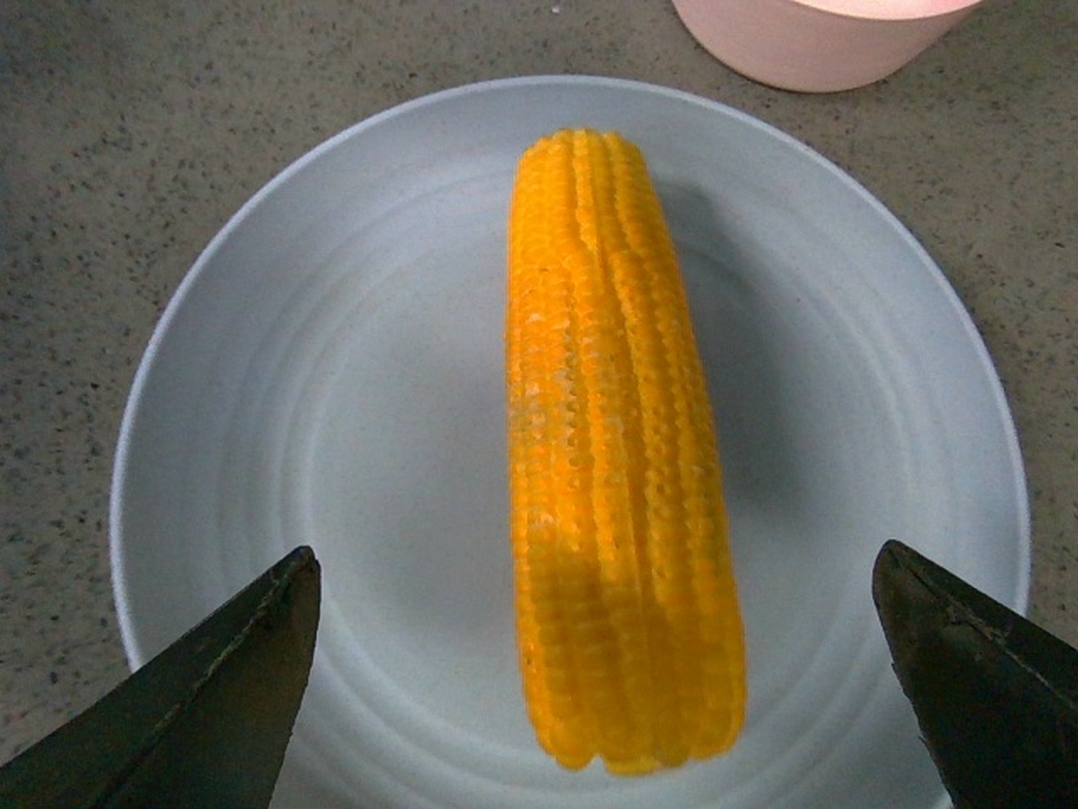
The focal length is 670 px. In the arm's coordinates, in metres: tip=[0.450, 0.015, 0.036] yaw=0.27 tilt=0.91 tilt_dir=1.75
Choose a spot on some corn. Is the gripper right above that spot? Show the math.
Corn: pixel (630, 636)
Where the gripper would land: (554, 593)
Gap right in the image ≈ 0.015 m
Gap up in the image ≈ -0.008 m
Image right, in the arm's axes = (cos(yaw), sin(yaw)) = (cos(0.27), sin(0.27)) = (0.964, 0.267)
Image up, in the arm's axes = (-sin(yaw), cos(yaw)) = (-0.267, 0.964)
Move = gap right · image right + gap up · image up = 0.015 · (0.964, 0.267) + (-0.008) · (-0.267, 0.964) = (0.017, -0.004) m
New position = tip + move = (0.450, 0.015) + (0.017, -0.004) = (0.467, 0.011) m
Distance to move = √(0.017² + (-0.004)²) = 0.017 m
Lined up (within 0.02 m)? 0.017 < 0.02, so yes
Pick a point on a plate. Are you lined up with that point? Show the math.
Plate: pixel (315, 405)
Where the gripper would land: (554, 593)
Gap right in the image ≈ -0.061 m
Gap up in the image ≈ 0.052 m
Image right, in the arm's axes = (cos(yaw), sin(yaw)) = (cos(0.27), sin(0.27)) = (0.964, 0.267)
Image up, in the arm's axes = (-sin(yaw), cos(yaw)) = (-0.267, 0.964)
Move = gap right · image right + gap up · image up = -0.061 · (0.964, 0.267) + 0.052 · (-0.267, 0.964) = (-0.073, 0.034) m
New position = tip + move = (0.450, 0.015) + (-0.073, 0.034) = (0.377, 0.049) m
Distance to move = √((-0.073)² + 0.034²) = 0.081 m
Lined up (within 0.02 m)? 0.081 ≥ 0.02, so no
